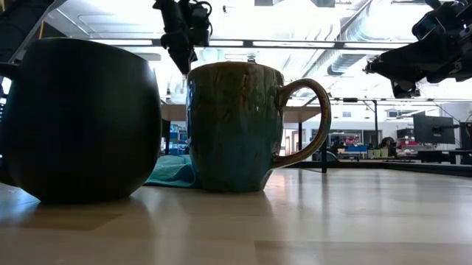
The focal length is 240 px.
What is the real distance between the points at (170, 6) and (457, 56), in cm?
59.8
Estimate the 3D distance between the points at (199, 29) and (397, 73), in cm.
46.5
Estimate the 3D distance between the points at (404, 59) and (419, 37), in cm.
10.4
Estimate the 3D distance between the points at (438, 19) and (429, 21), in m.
0.016
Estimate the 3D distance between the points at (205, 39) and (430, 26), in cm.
47.1
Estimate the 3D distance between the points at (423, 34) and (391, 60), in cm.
10.9
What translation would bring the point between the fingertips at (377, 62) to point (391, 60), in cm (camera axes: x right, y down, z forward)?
0.8, 0.4, -2.1
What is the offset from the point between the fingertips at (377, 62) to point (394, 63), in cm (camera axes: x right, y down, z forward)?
1.4, 0.7, -1.8
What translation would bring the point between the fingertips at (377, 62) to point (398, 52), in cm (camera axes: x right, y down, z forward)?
1.8, -0.8, -2.2
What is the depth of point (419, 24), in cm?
40.7
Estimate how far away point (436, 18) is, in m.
0.375
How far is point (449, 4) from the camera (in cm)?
36.4
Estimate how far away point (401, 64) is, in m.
0.361
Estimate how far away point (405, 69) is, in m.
0.400
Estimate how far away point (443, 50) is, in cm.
33.3
